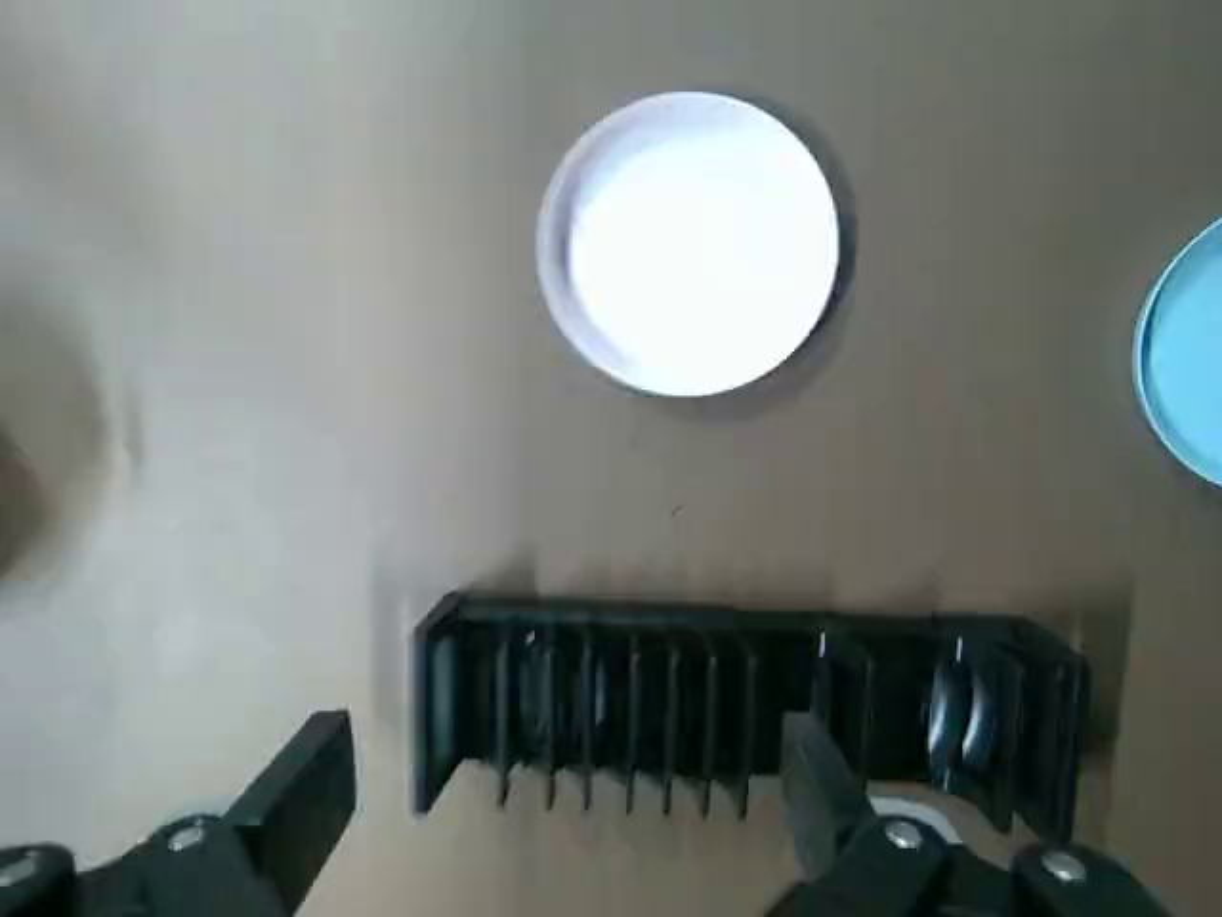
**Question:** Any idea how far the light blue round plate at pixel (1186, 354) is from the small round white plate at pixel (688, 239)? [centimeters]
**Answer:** 33.1 cm

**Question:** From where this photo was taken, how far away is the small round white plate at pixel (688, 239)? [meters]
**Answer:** 0.482 m

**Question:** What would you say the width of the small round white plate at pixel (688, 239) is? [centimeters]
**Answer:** 19.6 cm

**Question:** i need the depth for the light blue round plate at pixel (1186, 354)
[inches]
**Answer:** 18.7 in

